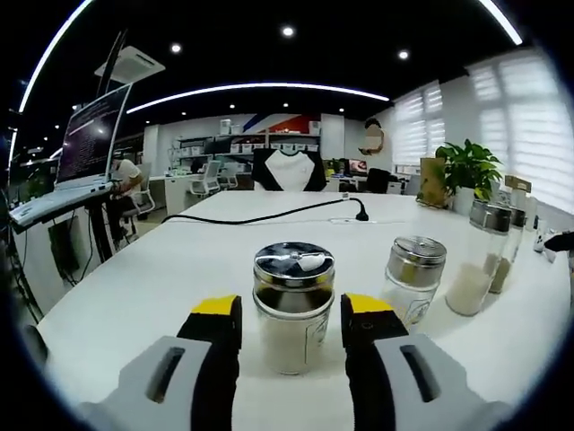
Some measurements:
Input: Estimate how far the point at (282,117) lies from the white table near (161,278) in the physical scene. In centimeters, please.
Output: 549.0
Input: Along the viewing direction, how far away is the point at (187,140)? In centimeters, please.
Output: 476.5
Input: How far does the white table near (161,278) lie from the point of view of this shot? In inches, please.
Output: 7.5
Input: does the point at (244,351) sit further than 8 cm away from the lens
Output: yes
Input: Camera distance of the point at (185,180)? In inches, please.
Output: 112.7
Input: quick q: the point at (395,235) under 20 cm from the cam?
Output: no
